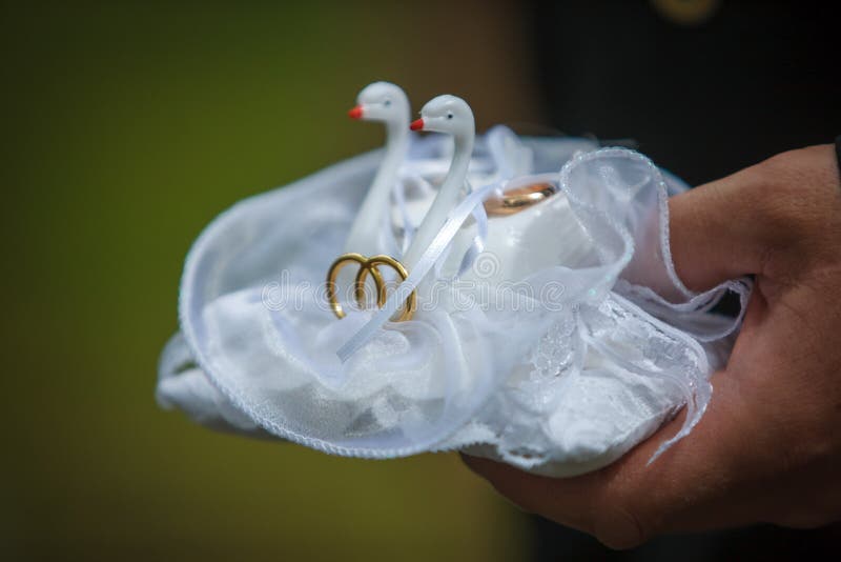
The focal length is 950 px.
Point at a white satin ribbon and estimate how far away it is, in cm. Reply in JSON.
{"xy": [416, 272], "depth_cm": 23.7}
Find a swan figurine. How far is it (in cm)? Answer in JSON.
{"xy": [508, 229], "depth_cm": 26.0}
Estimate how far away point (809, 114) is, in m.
0.331
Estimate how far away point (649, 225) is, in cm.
25.4
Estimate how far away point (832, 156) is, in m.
0.233
